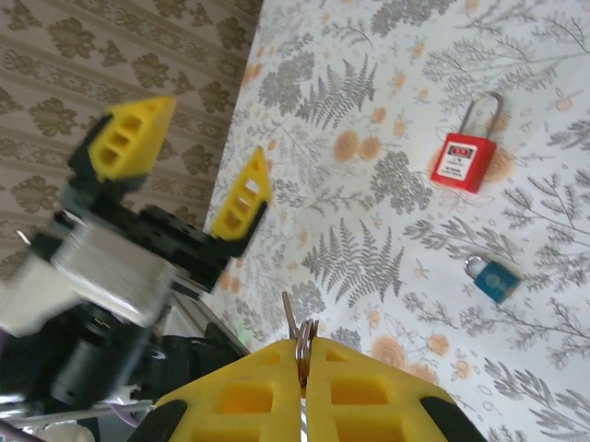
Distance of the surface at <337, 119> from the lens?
The depth is 473 millimeters.

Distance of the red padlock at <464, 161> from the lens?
The depth is 304 millimeters.

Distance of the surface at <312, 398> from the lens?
The depth is 64 millimeters.

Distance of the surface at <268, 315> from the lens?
The depth is 516 millimeters.

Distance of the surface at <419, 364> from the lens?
The depth is 325 millimeters.

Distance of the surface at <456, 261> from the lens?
The depth is 315 millimeters.

